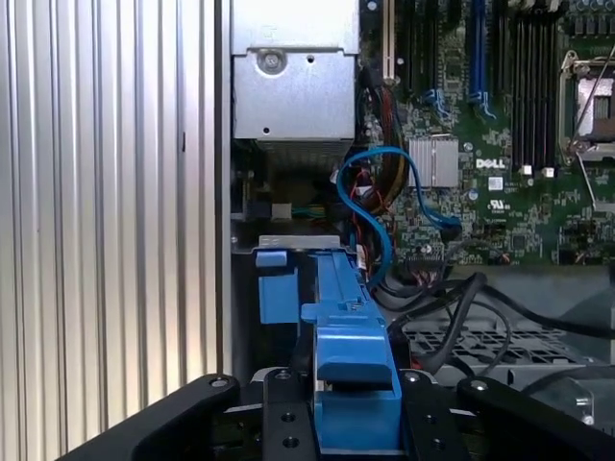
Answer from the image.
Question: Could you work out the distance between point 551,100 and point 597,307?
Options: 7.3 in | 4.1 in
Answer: 7.3 in

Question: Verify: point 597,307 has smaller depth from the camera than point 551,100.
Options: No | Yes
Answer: Yes

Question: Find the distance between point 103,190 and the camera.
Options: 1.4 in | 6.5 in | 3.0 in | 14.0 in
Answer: 14.0 in

